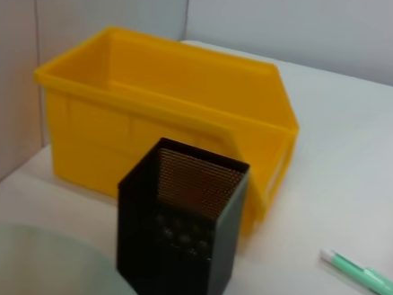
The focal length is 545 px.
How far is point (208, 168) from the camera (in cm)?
40.6
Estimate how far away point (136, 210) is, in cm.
36.2
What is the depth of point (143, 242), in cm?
37.2
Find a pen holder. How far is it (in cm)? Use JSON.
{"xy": [180, 252], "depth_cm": 36.2}
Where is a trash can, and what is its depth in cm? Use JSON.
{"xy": [162, 108], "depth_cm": 43.6}
